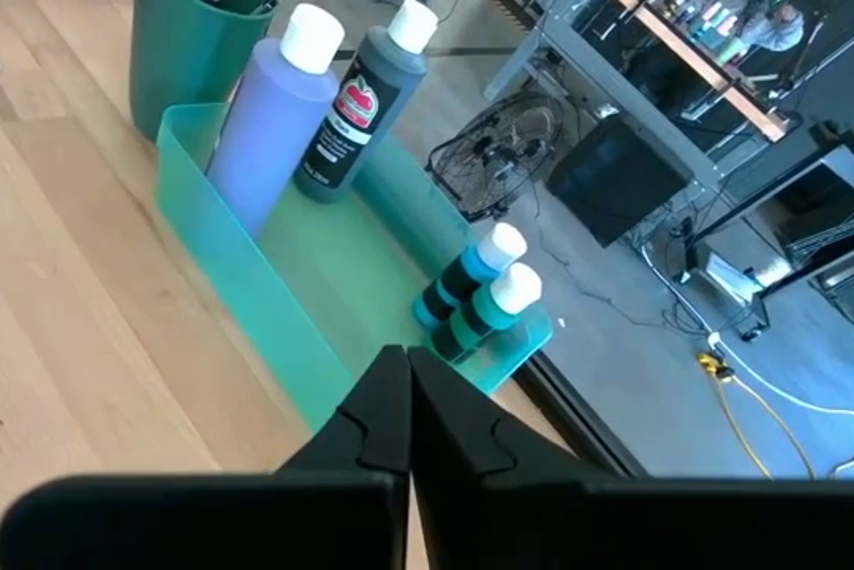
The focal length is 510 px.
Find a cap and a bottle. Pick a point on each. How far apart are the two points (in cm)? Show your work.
Cap: pixel (312, 37), depth ≈ 25.6 cm
Bottle: pixel (288, 89), depth ≈ 25.9 cm
Offset across the image ≈ 2.8 cm
Depth offset = 25.9 - 25.6 = 0.3 cm
Distance = √(offset across the image² + depth offset²) = √(2.8² + 0.3²) = 2.8 cm
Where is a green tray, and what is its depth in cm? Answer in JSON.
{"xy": [320, 285], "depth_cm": 38.0}
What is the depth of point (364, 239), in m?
0.433
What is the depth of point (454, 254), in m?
0.423
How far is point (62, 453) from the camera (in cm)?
24.0
